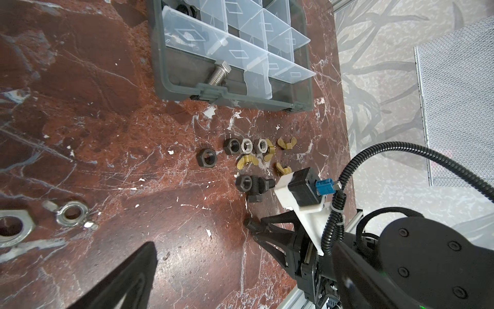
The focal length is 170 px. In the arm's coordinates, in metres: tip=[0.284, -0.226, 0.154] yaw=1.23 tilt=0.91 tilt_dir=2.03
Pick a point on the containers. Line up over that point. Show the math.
Containers: at (241, 40)
Where the gripper would land: (160, 215)
Gap right in the picture ≈ 0.063 m
Gap up in the picture ≈ 0.200 m
Picture right, in the arm's axes = (cos(yaw), sin(yaw)) = (cos(1.23), sin(1.23)) = (0.334, 0.942)
Picture up, in the arm's axes = (-sin(yaw), cos(yaw)) = (-0.942, 0.334)
Move = gap right · picture right + gap up · picture up = 0.063 · (0.334, 0.942) + 0.200 · (-0.942, 0.334) = (-0.167, 0.126) m
Goal = tip + move = (0.284, -0.226) + (-0.167, 0.126) = (0.117, -0.100) m
Distance to move = √((-0.167)² + 0.126²) = 0.209 m
Already lined up (within 0.02 m)? 0.209 ≥ 0.02, so no
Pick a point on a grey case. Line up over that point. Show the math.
Grey case: at (174, 88)
Where the gripper would land: (160, 215)
Gap right in the picture ≈ -0.010 m, after correcting for the viewing angle (in raw pixels, the point is right of the landing spot)
Gap up in the picture ≈ 0.122 m
Picture right, in the arm's axes = (cos(yaw), sin(yaw)) = (cos(1.23), sin(1.23)) = (0.334, 0.942)
Picture up, in the arm's axes = (-sin(yaw), cos(yaw)) = (-0.942, 0.334)
Move = gap right · picture right + gap up · picture up = -0.010 · (0.334, 0.942) + 0.122 · (-0.942, 0.334) = (-0.118, 0.031) m
Goal = tip + move = (0.284, -0.226) + (-0.118, 0.031) = (0.166, -0.195) m
Distance to move = √((-0.118)² + 0.031²) = 0.122 m
Already lined up (within 0.02 m)? 0.122 ≥ 0.02, so no
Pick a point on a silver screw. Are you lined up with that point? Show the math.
Silver screw: at (218, 75)
Where the gripper would land: (160, 215)
Gap right in the picture ≈ 0.057 m
Gap up in the picture ≈ 0.174 m
Picture right, in the arm's axes = (cos(yaw), sin(yaw)) = (cos(1.23), sin(1.23)) = (0.334, 0.942)
Picture up, in the arm's axes = (-sin(yaw), cos(yaw)) = (-0.942, 0.334)
Move = gap right · picture right + gap up · picture up = 0.057 · (0.334, 0.942) + 0.174 · (-0.942, 0.334) = (-0.145, 0.112) m
Goal = tip + move = (0.284, -0.226) + (-0.145, 0.112) = (0.139, -0.114) m
Distance to move = √((-0.145)² + 0.112²) = 0.183 m
Lined up (within 0.02 m)? 0.183 ≥ 0.02, so no
